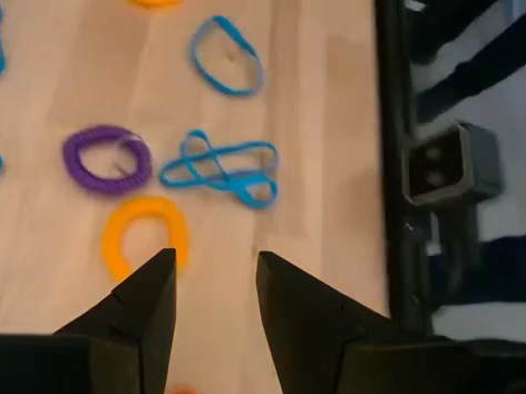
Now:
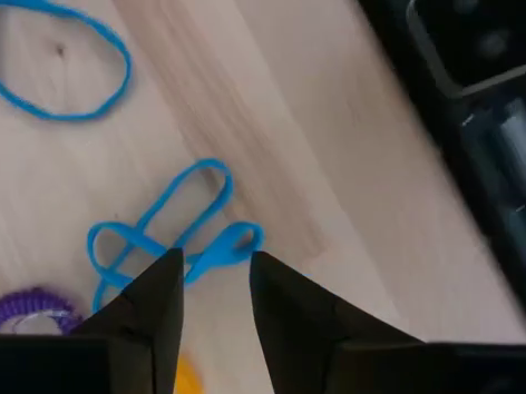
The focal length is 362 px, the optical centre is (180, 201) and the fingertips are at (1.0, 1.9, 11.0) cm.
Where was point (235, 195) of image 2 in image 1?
[271, 172]
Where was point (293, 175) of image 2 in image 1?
[305, 187]
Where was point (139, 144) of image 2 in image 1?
[241, 117]
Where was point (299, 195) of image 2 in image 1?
[303, 199]
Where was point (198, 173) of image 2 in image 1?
[257, 152]
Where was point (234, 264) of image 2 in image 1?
[248, 205]
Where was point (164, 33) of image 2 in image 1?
[284, 83]
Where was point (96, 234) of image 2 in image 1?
[192, 137]
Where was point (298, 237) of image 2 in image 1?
[290, 220]
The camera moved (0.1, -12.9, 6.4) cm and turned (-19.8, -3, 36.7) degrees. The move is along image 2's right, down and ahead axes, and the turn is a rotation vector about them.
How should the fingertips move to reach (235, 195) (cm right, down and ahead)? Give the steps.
Same point in image 1: (271, 172)
Lens distortion: small
Without the rotation = (271, 172) rotated by (19.8, 3, -36.7) degrees = (220, -20)
Parallax in y = -20 - 195 = -215 px
Pixels from centre = -20 - 201 = -221 px
Depth = (focal length * move down - pixels from centre * move ahead) / parallax = (362 * (-12.9) - (-221) * 6.4) / (-215) = (-4669.8 - (-1414.4)) / (-215) = -3255.4 / (-215) = 15.1 cm
Right of the camera = (x - centre x) * depth / focal length = (235 - 180) * 15.1 / 362 = 2.3 cm
Down from the camera = (y - centre y) * depth / focal length = (195 - 201) * 15.1 / 362 = -0.3 cm
From the fingertips = (right, down, depth) - fingertips = (2.3, -0.3, 15.1) - (1.0, 1.9, 11.0) = (1.3, -2.2, 4.1) cm
Between the fingers? no
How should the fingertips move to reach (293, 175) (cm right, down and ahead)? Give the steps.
Same point in image 1: (305, 187)
Lens distortion: small
Without the rotation = (305, 187) rotated by (19.8, 3, -36.7) degrees = (261, -30)
Parallax in y = -30 - 175 = -205 px
Pixels from centre = -30 - 201 = -231 px
Depth = (focal length * move down - pixels from centre * move ahead) / parallax = (362 * (-12.9) - (-231) * 6.4) / (-205) = (-4669.8 - (-1478.4)) / (-205) = -3191.4 / (-205) = 15.6 cm
Right of the camera = (x - centre x) * depth / focal length = (293 - 180) * 15.6 / 362 = 4.9 cm
Down from the camera = (y - centre y) * depth / focal length = (175 - 201) * 15.6 / 362 = -1.1 cm
From the fingertips = (right, down, depth) - fingertips = (4.9, -1.1, 15.6) - (1.0, 1.9, 11.0) = (3.9, -3.0, 4.6) cm
Between the fingers? no
